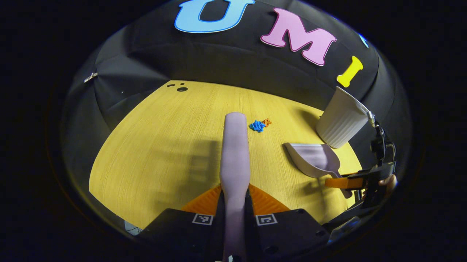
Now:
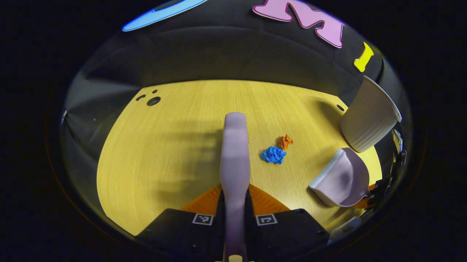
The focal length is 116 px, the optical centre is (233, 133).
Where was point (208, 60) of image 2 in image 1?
[226, 71]
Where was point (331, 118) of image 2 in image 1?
[310, 123]
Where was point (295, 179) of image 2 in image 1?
[270, 142]
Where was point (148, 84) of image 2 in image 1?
[177, 78]
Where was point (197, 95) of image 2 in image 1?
[214, 92]
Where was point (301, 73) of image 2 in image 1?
[289, 88]
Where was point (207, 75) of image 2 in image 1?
[222, 81]
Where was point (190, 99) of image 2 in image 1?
[209, 93]
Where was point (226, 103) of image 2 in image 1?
[232, 99]
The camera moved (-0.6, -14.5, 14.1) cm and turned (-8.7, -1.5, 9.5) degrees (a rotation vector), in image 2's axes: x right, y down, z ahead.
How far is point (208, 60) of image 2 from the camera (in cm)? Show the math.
In image 1: (226, 71)
Lens distortion: too large to triangulate
Depth ≈ 31.9 cm
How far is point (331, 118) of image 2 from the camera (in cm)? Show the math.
In image 1: (310, 123)
Lens distortion: too large to triangulate
Depth ≈ 33.7 cm
